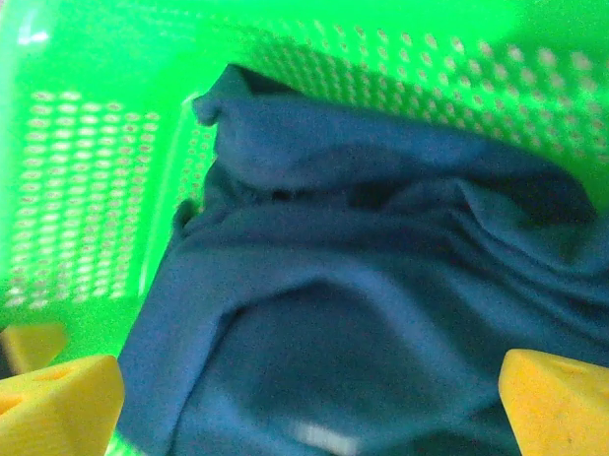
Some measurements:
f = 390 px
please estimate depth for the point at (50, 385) 3.0 in
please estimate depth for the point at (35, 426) 2.6 in
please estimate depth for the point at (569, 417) 2.8 in
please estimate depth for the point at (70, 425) 3.0 in
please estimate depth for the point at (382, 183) 6.8 in
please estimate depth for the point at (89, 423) 3.2 in
